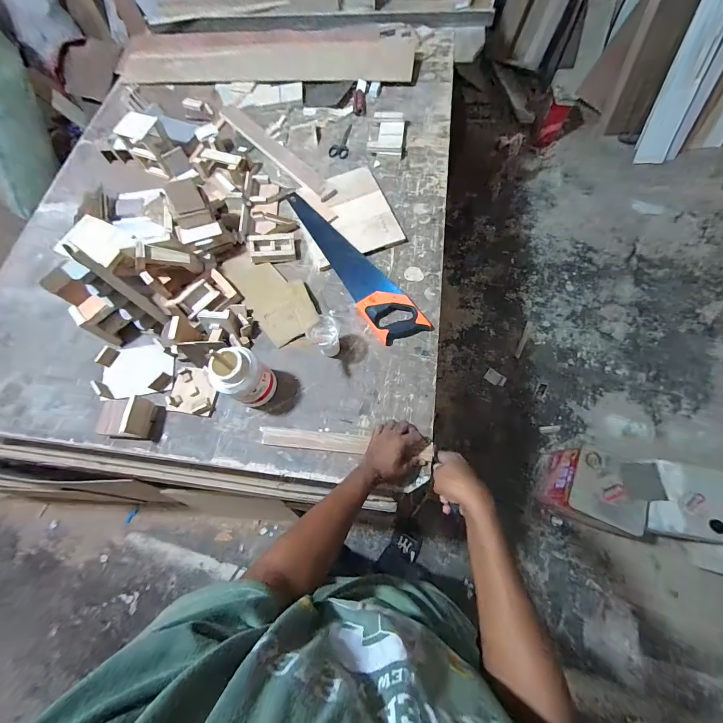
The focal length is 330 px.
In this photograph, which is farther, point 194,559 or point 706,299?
point 706,299

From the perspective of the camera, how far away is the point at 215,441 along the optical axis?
72.5 cm

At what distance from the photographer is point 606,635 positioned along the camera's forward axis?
1208mm

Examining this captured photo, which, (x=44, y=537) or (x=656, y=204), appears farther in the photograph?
(x=656, y=204)

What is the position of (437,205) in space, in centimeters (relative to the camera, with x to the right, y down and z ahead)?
(20.9, -42.9, 90.9)

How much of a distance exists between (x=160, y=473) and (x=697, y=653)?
1.884m

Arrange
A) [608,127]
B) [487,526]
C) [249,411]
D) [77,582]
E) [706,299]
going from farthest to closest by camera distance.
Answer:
[608,127] → [706,299] → [77,582] → [249,411] → [487,526]

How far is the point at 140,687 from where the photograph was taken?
21.5 centimetres

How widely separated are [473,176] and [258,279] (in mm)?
1719

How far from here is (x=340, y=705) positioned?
23.8 centimetres

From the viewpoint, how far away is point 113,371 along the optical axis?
79.1 centimetres

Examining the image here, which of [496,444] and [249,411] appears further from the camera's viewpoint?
[496,444]

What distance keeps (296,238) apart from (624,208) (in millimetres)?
2009

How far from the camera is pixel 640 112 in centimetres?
196.0

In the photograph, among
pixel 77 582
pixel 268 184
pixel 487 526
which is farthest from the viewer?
pixel 77 582

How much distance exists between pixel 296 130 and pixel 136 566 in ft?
6.073

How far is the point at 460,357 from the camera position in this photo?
162.7 cm

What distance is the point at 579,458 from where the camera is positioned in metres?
1.201

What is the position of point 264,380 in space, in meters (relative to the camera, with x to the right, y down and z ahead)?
(-0.199, 0.038, 0.675)

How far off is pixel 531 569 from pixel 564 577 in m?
0.114

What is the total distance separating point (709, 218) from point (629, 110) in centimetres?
80.5

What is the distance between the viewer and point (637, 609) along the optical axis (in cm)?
122.4

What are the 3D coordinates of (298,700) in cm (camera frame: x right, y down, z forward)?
(-4.5, 24.1, 23.4)
